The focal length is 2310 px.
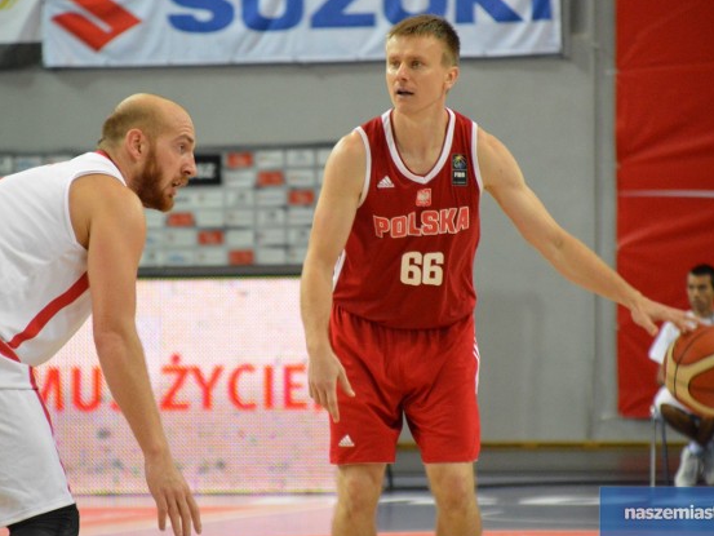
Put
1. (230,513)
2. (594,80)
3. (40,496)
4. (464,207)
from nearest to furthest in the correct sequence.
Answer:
(40,496)
(464,207)
(230,513)
(594,80)

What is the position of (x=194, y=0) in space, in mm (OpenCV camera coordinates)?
(-1278, -2100, 18119)

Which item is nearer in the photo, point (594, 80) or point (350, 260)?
point (350, 260)

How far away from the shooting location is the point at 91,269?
5088mm

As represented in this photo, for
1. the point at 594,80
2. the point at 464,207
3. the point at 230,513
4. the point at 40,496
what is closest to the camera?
the point at 40,496

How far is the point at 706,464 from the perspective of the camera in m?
15.9

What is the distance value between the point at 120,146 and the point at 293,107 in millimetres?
12615

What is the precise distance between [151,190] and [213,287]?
1091 centimetres

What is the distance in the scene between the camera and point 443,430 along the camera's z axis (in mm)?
7990

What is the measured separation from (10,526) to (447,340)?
3.42 m

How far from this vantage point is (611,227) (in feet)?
58.1

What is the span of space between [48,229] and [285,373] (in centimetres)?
1112

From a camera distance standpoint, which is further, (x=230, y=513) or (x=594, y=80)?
(x=594, y=80)

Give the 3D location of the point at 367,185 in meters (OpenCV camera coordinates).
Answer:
(0.04, -0.28, 7.94)

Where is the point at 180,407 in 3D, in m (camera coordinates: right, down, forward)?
(-1.26, 0.99, 16.39)

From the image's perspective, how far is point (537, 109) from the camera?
58.7 ft

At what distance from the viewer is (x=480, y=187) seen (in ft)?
26.6

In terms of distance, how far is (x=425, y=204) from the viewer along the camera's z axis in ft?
26.1

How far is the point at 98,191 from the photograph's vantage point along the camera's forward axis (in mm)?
5217

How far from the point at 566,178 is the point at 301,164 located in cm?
205

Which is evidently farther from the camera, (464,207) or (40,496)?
(464,207)

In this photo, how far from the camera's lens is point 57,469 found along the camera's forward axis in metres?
5.05

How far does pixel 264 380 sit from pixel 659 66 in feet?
12.9
